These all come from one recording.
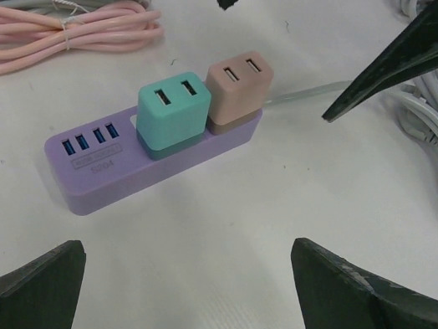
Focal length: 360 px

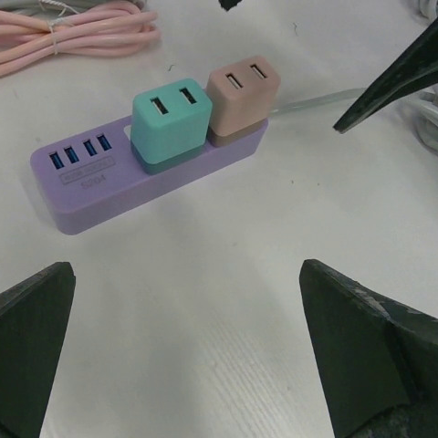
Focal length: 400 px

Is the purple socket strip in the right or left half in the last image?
Left

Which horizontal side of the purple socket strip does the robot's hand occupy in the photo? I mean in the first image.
Right

